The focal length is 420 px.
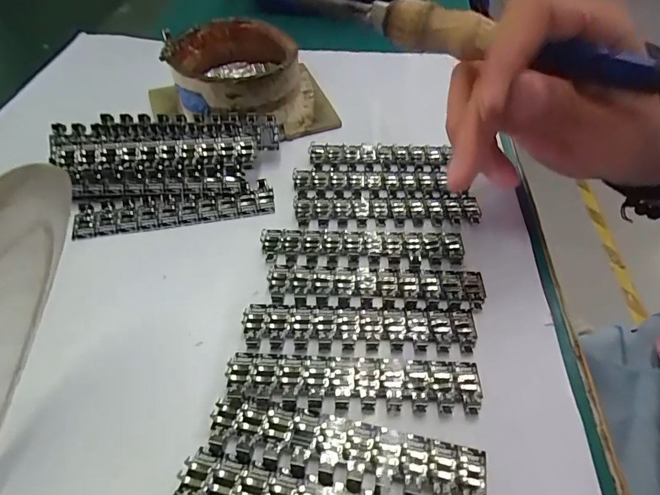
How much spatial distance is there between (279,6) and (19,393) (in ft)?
1.280

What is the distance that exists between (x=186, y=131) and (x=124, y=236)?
2.93 inches

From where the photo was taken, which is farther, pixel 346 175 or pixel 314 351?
pixel 346 175

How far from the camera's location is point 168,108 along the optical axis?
313 mm

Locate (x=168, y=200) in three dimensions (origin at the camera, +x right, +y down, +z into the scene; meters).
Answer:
(-0.094, -0.027, 0.254)

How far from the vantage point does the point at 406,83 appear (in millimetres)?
339

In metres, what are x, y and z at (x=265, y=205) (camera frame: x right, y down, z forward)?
(-0.038, -0.025, 0.253)

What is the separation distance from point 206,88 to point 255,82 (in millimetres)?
29

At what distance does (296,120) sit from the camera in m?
0.298

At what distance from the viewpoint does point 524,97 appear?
17.2 centimetres

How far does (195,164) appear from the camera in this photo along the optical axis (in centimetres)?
25.1

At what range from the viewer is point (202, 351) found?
0.649 feet

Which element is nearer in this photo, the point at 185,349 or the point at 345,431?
the point at 345,431

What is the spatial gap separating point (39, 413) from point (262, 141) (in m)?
0.179

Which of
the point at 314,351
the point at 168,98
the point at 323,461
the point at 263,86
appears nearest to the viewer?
the point at 323,461

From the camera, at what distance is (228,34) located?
1.010 ft

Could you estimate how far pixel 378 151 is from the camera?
0.913 ft

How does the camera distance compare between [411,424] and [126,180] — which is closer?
[411,424]

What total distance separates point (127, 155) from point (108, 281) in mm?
77

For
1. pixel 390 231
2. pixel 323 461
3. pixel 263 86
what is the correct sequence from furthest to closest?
pixel 263 86 > pixel 390 231 > pixel 323 461

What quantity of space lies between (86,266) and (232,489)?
140 mm

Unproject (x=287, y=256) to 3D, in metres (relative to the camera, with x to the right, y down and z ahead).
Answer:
(-0.022, 0.005, 0.228)

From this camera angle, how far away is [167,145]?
0.255 metres
